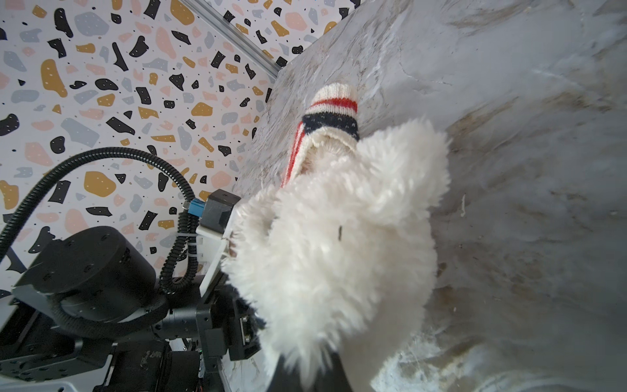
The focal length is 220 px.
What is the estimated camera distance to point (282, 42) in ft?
2.228

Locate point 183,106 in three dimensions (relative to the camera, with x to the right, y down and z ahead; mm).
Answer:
(-372, -242, 659)

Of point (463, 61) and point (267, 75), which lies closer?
point (463, 61)

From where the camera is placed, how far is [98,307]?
0.555 ft

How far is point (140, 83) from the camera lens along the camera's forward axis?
0.601 m

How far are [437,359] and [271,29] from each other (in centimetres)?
77.6

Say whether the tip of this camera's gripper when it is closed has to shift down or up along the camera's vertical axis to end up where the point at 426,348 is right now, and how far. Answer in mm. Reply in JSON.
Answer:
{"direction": "down", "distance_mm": 61}

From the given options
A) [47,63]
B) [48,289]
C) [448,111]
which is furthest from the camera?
[47,63]

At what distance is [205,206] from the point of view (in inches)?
7.86

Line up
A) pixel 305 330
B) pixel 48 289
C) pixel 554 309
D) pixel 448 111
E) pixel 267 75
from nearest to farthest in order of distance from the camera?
1. pixel 305 330
2. pixel 554 309
3. pixel 48 289
4. pixel 448 111
5. pixel 267 75

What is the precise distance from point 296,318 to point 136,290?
0.186 meters

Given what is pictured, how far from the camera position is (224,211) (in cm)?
20.0

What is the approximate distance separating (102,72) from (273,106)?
43.3cm

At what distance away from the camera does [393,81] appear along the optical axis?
30.3 centimetres

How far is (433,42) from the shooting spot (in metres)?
0.273

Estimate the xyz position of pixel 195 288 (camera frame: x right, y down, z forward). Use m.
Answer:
(-0.113, 0.089, 0.220)

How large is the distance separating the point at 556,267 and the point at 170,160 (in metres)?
0.767

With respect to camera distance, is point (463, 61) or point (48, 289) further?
point (463, 61)

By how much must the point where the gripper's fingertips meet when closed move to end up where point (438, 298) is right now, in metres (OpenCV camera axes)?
(0.104, 0.028, 0.080)

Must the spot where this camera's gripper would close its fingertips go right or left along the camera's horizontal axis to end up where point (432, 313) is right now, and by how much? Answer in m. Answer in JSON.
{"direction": "right", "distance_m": 0.099}

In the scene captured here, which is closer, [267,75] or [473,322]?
[473,322]

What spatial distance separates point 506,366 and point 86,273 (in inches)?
11.39

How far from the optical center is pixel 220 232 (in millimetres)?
202

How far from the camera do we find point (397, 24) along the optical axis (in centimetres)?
34.4

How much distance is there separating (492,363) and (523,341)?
23 millimetres

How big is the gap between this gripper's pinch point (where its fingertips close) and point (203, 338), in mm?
145

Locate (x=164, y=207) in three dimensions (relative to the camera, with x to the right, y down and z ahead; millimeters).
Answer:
(-420, 40, 646)
